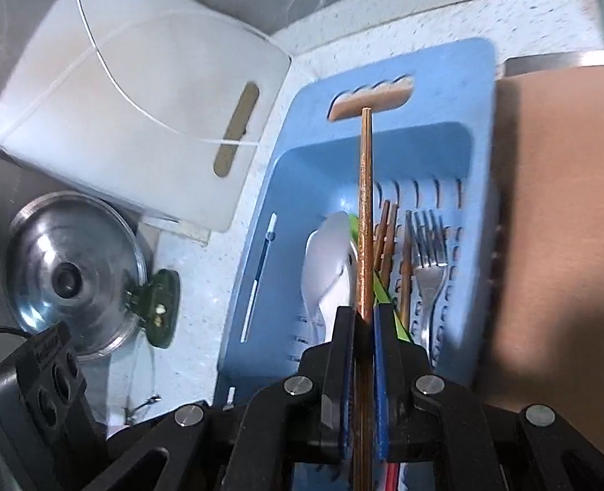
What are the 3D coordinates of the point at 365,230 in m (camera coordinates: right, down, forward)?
(0.023, -0.006, 0.129)

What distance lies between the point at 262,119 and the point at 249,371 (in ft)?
1.11

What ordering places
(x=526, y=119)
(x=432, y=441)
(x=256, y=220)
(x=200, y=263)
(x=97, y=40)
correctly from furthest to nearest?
(x=200, y=263) → (x=97, y=40) → (x=256, y=220) → (x=526, y=119) → (x=432, y=441)

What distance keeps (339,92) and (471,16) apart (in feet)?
0.56

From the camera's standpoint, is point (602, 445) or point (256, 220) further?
point (256, 220)

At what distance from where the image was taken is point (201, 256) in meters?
0.50

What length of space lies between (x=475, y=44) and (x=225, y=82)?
0.35 meters

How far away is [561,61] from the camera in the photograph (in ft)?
0.61

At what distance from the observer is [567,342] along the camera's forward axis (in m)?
0.14

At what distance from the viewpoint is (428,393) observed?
7.4 centimetres

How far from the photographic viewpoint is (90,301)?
0.55 metres

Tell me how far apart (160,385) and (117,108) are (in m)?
0.42

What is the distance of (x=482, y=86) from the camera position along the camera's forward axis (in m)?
0.15

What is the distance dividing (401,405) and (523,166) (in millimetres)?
179

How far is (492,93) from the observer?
15.0cm

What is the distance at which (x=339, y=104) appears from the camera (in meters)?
0.24

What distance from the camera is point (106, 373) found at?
622 mm

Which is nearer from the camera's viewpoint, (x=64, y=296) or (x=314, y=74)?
(x=314, y=74)

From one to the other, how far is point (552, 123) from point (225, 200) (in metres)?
0.38

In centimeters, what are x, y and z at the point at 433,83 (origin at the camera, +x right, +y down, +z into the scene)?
(7.4, -9.5, 18.1)

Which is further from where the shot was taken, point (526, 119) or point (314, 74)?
point (314, 74)

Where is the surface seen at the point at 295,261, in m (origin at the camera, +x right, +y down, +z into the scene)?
(-0.006, 0.013, 0.293)

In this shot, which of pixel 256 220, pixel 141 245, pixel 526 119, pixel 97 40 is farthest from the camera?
pixel 141 245
